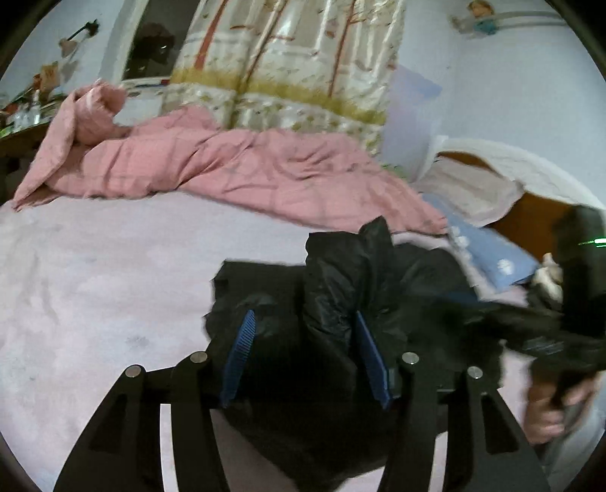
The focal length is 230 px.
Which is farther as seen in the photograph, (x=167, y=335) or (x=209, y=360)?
(x=167, y=335)

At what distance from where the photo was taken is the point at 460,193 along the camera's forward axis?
32.88 inches

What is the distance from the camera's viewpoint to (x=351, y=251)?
5.23 inches

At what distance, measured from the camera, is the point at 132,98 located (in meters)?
0.815

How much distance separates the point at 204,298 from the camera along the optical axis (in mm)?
276

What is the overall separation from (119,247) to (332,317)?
374mm

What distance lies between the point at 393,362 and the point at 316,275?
0.210 feet

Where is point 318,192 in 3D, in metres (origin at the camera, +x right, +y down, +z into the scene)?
(0.042, -0.150, 0.566)

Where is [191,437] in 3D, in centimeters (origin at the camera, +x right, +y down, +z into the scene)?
(-2.7, 4.6, 3.9)

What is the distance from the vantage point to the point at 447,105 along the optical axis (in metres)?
1.150

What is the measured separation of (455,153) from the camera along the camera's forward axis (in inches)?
42.78

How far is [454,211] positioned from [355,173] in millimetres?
460

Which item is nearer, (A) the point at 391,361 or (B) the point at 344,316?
(A) the point at 391,361

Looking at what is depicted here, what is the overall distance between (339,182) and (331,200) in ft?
0.316

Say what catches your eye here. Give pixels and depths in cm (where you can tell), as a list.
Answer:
- patterned curtain (295, 61): 83.4 cm
- wooden headboard (530, 212)
- bed (95, 265)
- blue pillow (489, 254): 57.8 cm

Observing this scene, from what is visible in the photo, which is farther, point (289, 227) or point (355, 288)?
point (289, 227)

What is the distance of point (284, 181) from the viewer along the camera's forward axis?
593 millimetres

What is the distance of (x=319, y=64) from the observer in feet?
2.771
